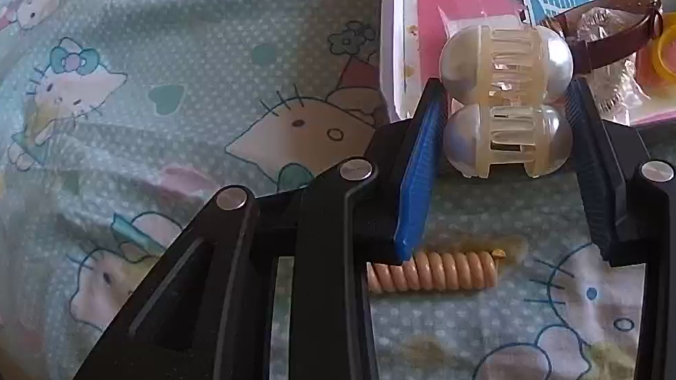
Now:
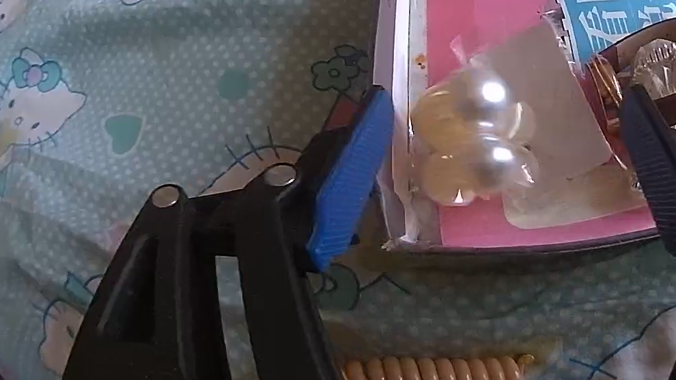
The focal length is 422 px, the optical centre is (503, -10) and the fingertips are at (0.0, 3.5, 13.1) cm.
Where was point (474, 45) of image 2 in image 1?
[454, 17]
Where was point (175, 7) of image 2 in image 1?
out of view
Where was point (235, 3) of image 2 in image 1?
out of view
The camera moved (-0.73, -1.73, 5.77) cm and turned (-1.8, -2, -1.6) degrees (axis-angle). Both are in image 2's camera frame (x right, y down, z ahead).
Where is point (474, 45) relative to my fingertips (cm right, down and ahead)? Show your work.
In image 1: (454, 17)
Lens distortion: small
Corrected for the turn = (454, 17) rotated by (1.8, 2, 1.6) degrees = (468, 2)
Disparity in y = 2 − 45 = -43 px
Pixels from centre = 2 − (-10) = 12 px
Depth = (focal length × move down − pixels from centre × move ahead) / disparity = (422 × (-1.73) − 12 × 5.77) / (-43) = (-730.06 − 69.24) / (-43) = -799.3 / (-43) = 18.6 cm
Right of the camera = (x − centre x) × depth / focal length = (474 − 503) × 18.6 / 422 = -1.3 cm
Down from the camera = (y − centre y) × depth / focal length = (45 − (-10)) × 18.6 / 422 = 2.4 cm
Offset = (right, down, depth) − fingertips = (-1.3, 2.4, 18.6) − (0.0, 3.5, 13.1) = (-1.3, -1.1, 5.5) cm
Would the fingertips close on that exact spot? no
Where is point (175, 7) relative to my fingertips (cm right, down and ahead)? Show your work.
In image 1: out of view, so can't triangulate
Estimated depth ≈ 17.1 cm
Right of the camera ≈ -17.1 cm
Down from the camera ≈ 0.9 cm
Offset = (right, down, depth) − fingertips = (-17.1, 0.9, 17.1) − (0.0, 3.5, 13.1) = (-17.1, -2.6, 4.0) cm
Would the fingertips close on that exact spot? no
